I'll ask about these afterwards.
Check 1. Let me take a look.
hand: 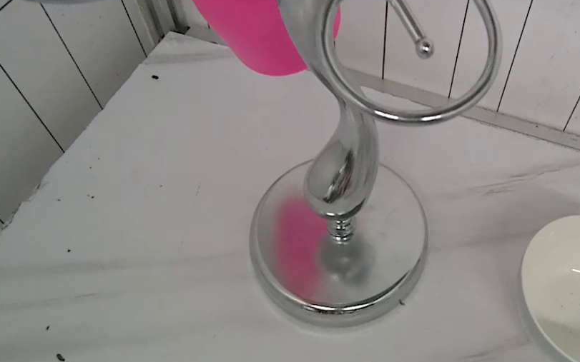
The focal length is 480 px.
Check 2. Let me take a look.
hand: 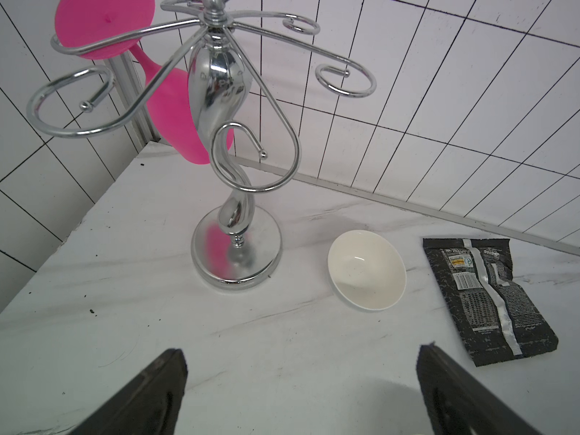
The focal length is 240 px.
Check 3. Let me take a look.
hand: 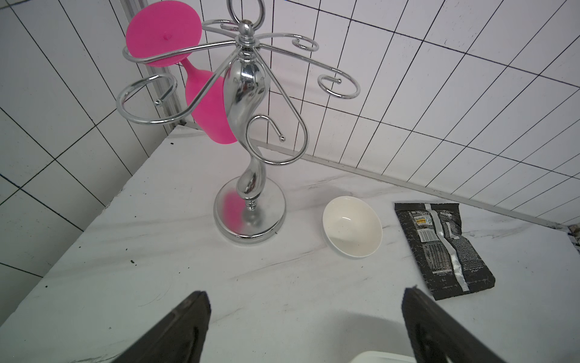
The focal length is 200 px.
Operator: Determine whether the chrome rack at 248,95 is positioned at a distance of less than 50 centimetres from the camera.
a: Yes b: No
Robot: a: Yes
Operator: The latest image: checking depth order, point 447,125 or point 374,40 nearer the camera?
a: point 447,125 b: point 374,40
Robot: b: point 374,40
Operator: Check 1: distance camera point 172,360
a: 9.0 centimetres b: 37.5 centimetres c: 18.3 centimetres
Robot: b: 37.5 centimetres
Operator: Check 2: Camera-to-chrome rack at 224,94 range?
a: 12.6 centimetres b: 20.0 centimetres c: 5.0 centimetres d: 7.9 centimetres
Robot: b: 20.0 centimetres
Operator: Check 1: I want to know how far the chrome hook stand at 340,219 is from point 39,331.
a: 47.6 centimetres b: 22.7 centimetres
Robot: b: 22.7 centimetres
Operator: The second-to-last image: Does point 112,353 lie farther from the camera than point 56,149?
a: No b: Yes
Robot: a: No
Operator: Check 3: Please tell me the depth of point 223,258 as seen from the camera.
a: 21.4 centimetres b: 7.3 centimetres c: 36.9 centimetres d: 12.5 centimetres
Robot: c: 36.9 centimetres
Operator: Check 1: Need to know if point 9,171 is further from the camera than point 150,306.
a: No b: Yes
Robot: b: Yes
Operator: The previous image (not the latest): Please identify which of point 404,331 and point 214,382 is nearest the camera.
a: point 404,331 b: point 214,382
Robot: b: point 214,382
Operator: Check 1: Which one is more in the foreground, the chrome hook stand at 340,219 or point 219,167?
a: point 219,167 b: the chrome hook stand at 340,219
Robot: b: the chrome hook stand at 340,219
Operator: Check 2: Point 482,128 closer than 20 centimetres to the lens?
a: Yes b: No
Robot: b: No
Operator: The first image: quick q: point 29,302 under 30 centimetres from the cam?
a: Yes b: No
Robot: b: No
